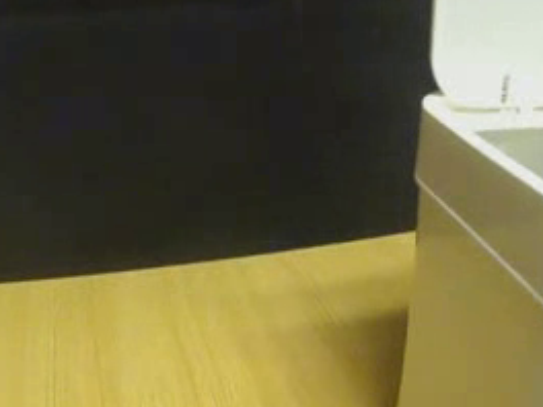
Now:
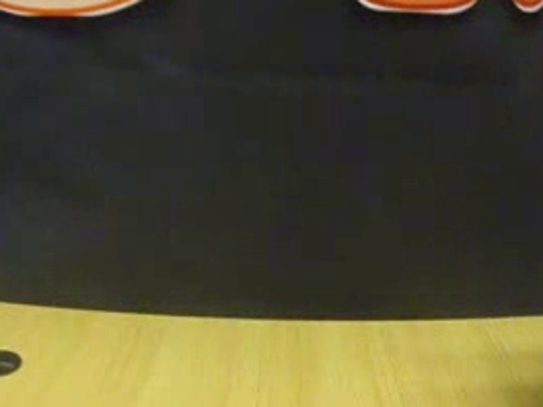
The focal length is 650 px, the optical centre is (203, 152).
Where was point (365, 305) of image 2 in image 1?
[154, 253]
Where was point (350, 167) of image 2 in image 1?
[108, 108]
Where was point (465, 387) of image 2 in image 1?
[276, 330]
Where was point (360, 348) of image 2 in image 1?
[159, 300]
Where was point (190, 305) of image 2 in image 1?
out of view
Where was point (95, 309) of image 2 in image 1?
out of view
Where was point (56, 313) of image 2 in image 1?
out of view
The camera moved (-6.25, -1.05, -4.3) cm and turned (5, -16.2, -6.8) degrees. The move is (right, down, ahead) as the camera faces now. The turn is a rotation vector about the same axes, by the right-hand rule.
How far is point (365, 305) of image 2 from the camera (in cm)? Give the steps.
In image 1: (154, 253)
Lens distortion: too large to triangulate
Estimated depth: about 69.9 cm
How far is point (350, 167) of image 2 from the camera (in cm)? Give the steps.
In image 1: (108, 108)
Lens distortion: too large to triangulate
Estimated depth: about 63.4 cm
